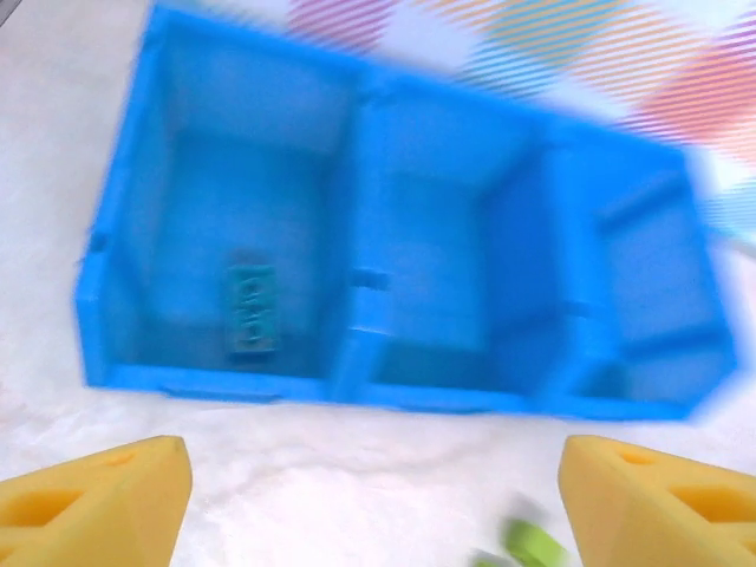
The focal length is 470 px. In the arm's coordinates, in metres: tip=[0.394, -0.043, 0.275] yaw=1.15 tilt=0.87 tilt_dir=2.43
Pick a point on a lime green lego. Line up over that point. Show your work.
Lime green lego: at (528, 543)
Where the gripper would land: (251, 463)
Offset right in the image ≈ 0.201 m
Offset up in the image ≈ -0.058 m
Image right, in the arm's axes = (cos(yaw), sin(yaw)) = (cos(1.15), sin(1.15)) = (0.408, 0.913)
Image up, in the arm's axes = (-sin(yaw), cos(yaw)) = (-0.913, 0.408)
Move = offset right · image right + offset up · image up = 0.201 · (0.408, 0.913) + (-0.058) · (-0.913, 0.408) = (0.135, 0.160) m
Target = tip + move = (0.394, -0.043) + (0.135, 0.160) = (0.529, 0.117) m
Distance to move = √(0.135² + 0.160²) = 0.209 m
Already lined up (within 0.02 m)? 0.209 ≥ 0.02, so no
